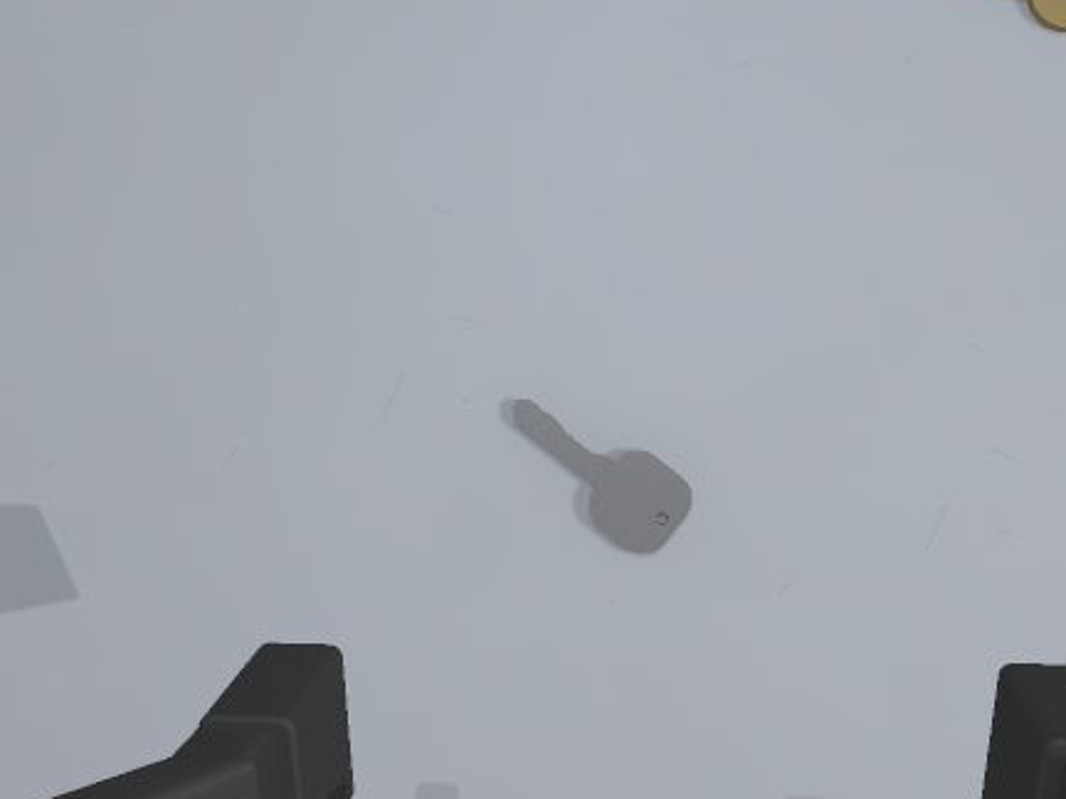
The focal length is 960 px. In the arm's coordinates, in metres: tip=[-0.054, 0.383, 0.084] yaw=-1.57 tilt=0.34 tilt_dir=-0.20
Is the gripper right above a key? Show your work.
Key: at (618, 484)
Where the gripper would land: (636, 581)
Error right in the picture ≈ -0.006 m
Error up in the picture ≈ 0.028 m
Picture right, in the arm's axes = (cos(yaw), sin(yaw)) = (cos(-1.57), sin(-1.57)) = (0.001, -1.000)
Picture up, in the arm's axes = (-sin(yaw), cos(yaw)) = (1.000, 0.001)
Move = error right × picture right + error up × picture up = -0.006 × (0.001, -1.000) + 0.028 × (1.000, 0.001) = (0.028, 0.006) m
Target = tip + move = (-0.054, 0.383) + (0.028, 0.006) = (-0.026, 0.389) m
Length of the move = √(0.028² + 0.006²) = 0.029 m
Lined up (within 0.02 m)? 0.029 ≥ 0.02, so no
